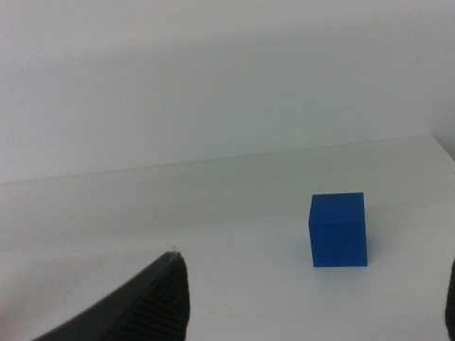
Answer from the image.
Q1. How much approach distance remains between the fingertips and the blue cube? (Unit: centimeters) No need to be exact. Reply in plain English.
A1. The along-axis distance from the fingertips to the blue cube works out to 23 centimetres.

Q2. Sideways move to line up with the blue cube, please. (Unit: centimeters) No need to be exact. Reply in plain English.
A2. The lateral offset of the blue cube from the gripper fingertips is 3 centimetres to the right.

